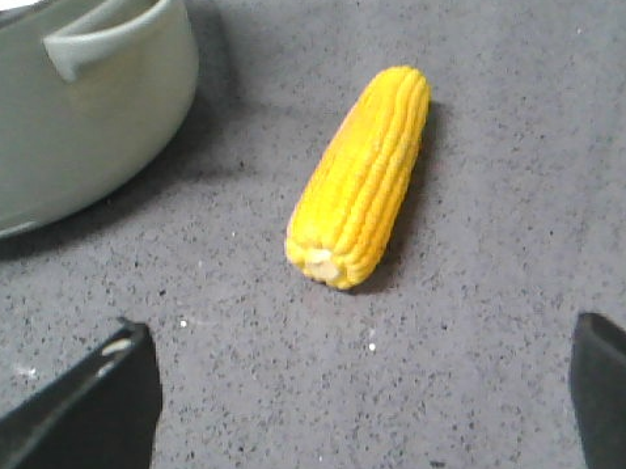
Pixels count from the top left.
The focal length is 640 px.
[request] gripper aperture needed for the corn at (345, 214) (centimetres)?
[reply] Looks like 4.8 cm.
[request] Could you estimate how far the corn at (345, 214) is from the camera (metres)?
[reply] Looks like 0.310 m.
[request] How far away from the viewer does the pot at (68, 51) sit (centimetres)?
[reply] Somewhere near 29.5 cm.
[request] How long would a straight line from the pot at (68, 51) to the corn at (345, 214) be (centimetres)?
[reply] Straight line: 14.7 cm.
